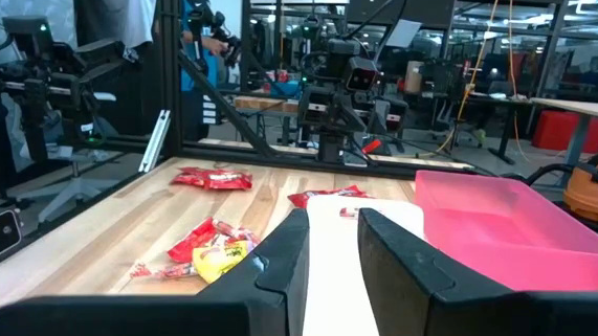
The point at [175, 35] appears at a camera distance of 27.9 inches.
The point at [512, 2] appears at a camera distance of 151.1 inches.
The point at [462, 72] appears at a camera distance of 151.5 inches.
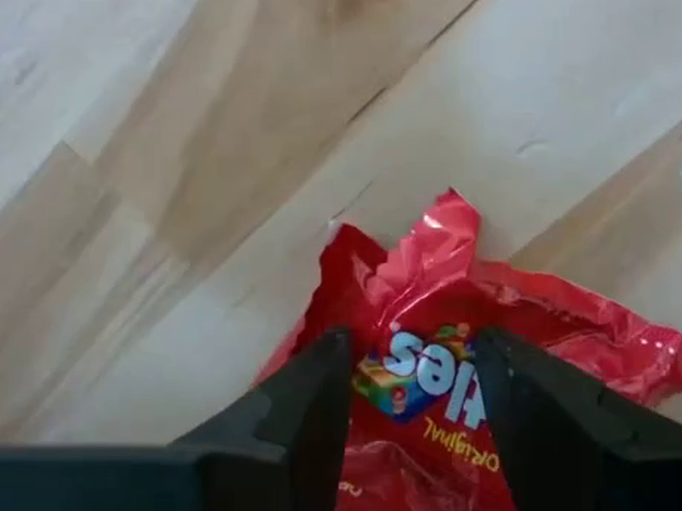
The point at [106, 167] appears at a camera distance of 4.4 inches.
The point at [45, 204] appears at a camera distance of 4.6 inches.
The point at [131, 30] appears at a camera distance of 4.0 inches.
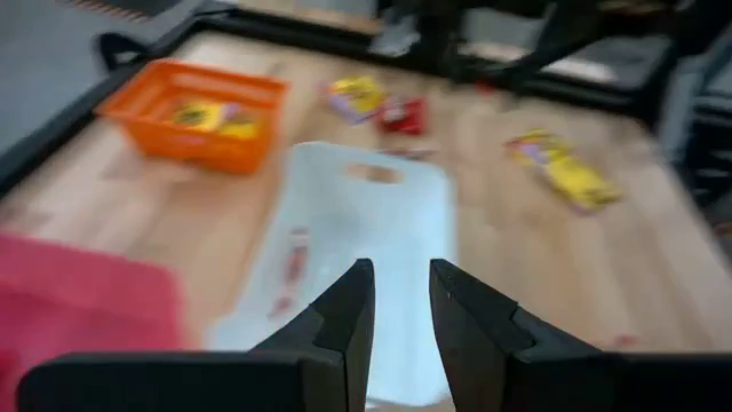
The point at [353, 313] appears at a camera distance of 2.8 inches.
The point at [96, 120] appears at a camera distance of 16.4 inches.
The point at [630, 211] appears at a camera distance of 17.4 inches.
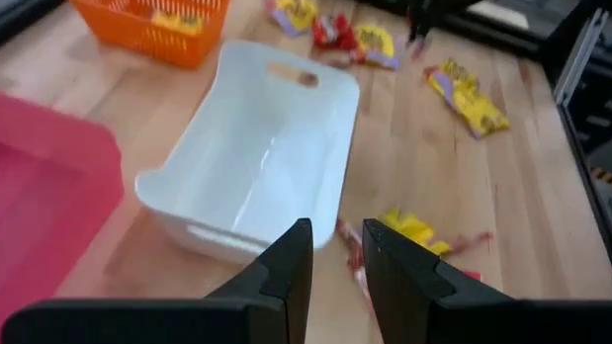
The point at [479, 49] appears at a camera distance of 22.3 inches.
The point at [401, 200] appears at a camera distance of 13.7 inches.
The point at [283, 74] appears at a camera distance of 13.6 inches.
